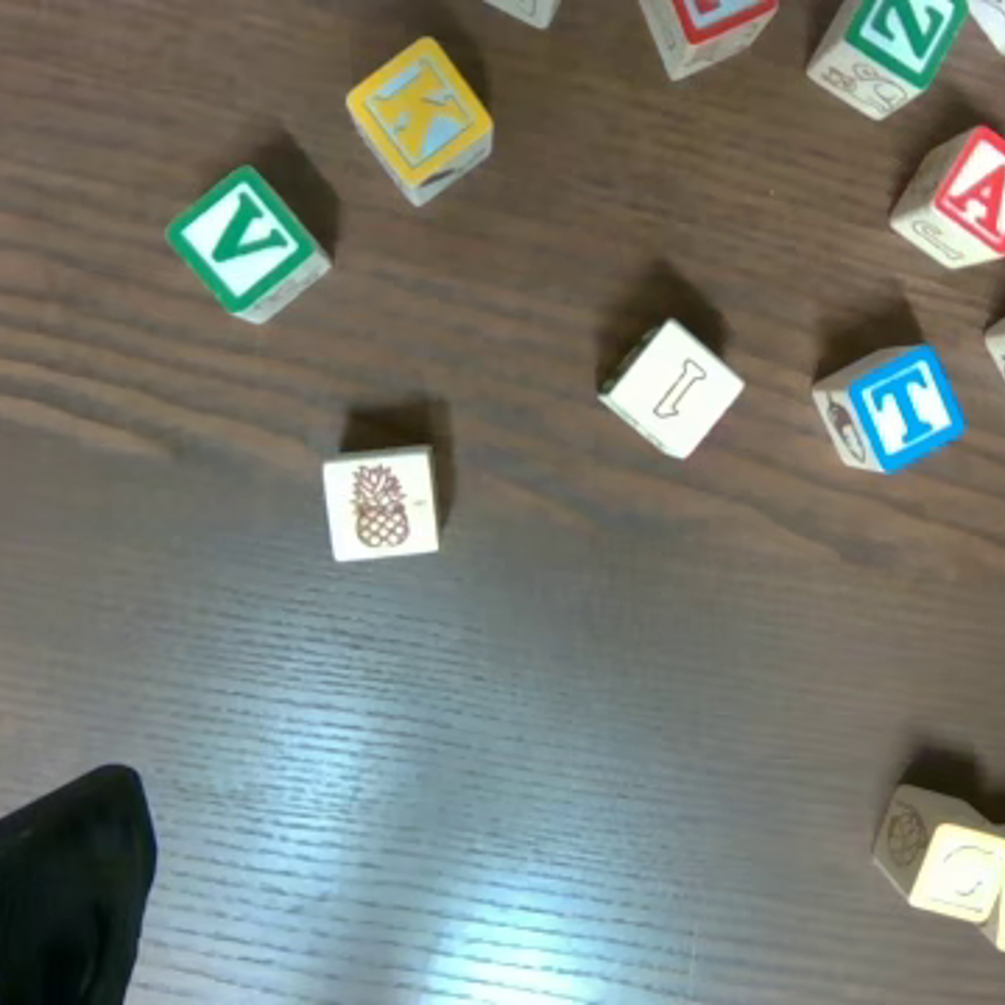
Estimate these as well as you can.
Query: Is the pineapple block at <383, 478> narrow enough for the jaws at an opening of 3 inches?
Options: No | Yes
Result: Yes
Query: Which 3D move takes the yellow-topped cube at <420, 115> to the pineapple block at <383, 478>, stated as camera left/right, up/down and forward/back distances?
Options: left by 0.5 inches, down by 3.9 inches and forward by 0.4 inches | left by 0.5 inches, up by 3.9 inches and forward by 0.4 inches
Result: left by 0.5 inches, down by 3.9 inches and forward by 0.4 inches
